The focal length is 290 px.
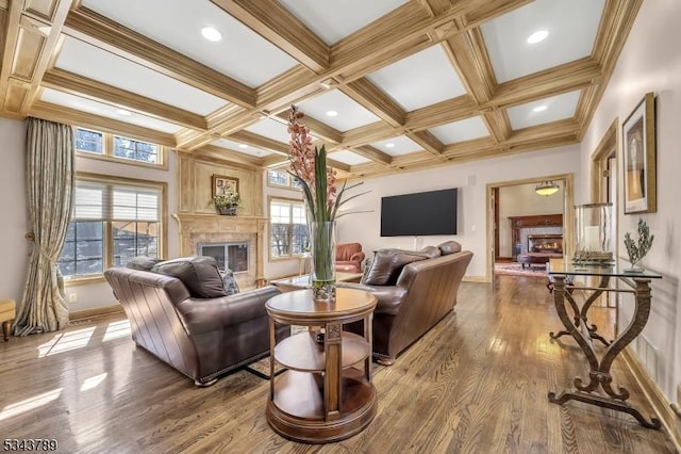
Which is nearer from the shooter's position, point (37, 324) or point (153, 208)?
point (37, 324)

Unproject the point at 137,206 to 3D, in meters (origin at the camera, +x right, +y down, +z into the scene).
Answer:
(-3.19, -0.33, 4.48)

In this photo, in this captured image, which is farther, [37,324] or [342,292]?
[37,324]

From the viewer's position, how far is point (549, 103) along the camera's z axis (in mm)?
4000

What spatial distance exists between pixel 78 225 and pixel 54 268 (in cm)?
66

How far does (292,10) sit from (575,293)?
18.1 ft

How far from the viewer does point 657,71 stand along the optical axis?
1.79m

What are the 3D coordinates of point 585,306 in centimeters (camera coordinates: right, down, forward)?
(228, 74, 265)

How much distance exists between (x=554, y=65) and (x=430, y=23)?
6.11 ft

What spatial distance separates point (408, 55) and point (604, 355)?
2612 millimetres

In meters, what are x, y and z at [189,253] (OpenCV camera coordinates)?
(-2.64, 0.46, 5.00)

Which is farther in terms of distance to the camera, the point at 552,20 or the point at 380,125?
the point at 380,125

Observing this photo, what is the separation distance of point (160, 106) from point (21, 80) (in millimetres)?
1211

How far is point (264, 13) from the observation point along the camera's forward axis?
6.81 ft

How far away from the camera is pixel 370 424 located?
62.9 inches

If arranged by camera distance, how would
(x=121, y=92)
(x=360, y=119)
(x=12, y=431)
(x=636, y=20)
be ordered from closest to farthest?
(x=12, y=431)
(x=636, y=20)
(x=121, y=92)
(x=360, y=119)

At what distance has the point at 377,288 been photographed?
247 cm

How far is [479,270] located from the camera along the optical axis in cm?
597

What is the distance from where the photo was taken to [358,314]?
1561 mm

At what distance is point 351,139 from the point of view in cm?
491

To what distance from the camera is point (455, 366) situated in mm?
2275

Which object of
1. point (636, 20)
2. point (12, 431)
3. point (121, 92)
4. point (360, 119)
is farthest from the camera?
point (360, 119)

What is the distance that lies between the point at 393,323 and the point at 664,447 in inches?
58.8
